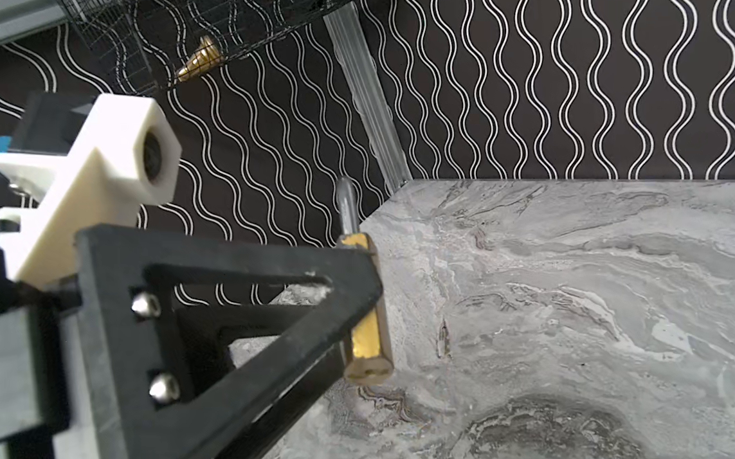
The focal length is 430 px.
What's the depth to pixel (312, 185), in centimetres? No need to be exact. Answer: Close to 73 centimetres.
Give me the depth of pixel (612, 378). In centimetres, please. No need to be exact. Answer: It's 31 centimetres away.
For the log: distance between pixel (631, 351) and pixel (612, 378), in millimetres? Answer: About 30 millimetres apart.
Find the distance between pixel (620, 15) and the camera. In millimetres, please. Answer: Pixel (620, 15) sits about 484 millimetres away.
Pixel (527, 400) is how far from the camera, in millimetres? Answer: 319 millimetres, roughly.
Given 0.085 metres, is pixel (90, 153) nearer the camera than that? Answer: No.
